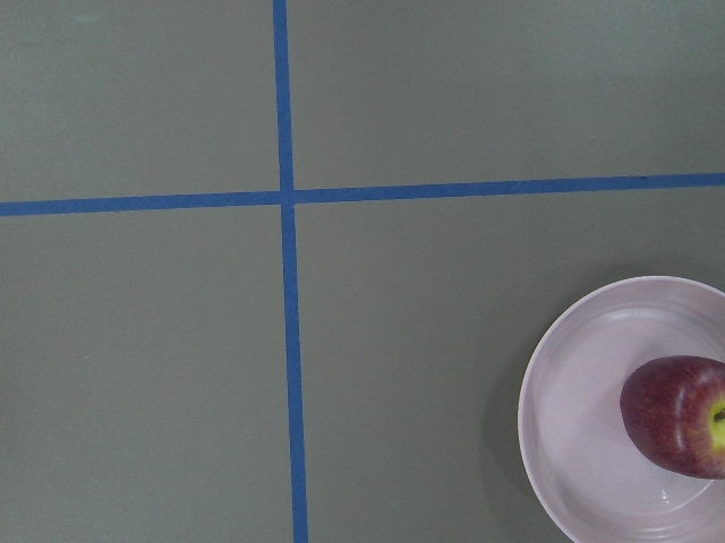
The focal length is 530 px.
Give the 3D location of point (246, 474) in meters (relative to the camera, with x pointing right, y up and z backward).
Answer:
(-0.081, -0.141, -0.369)

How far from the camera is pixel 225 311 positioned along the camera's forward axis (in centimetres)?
37.6

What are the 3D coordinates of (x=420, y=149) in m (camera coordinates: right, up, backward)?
(0.043, 0.092, -0.390)

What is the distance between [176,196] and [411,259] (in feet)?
0.580

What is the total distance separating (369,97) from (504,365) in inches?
8.70

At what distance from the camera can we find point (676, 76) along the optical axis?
1.315ft

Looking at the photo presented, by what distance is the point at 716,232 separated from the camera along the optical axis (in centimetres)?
39.3

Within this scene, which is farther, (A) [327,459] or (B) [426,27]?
(B) [426,27]

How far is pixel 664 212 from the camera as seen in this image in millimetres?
393

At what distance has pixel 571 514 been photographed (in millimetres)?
359

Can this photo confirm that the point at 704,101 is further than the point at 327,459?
Yes

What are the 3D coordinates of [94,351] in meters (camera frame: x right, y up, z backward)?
(-0.189, -0.055, -0.371)

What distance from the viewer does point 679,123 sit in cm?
39.8

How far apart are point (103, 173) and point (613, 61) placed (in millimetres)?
390

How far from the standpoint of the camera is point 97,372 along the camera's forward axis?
1.214 feet

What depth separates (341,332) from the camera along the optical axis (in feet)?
1.242

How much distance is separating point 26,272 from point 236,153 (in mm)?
171

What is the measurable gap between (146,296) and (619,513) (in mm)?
367

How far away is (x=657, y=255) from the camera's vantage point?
39.0cm

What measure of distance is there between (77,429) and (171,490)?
0.079 meters
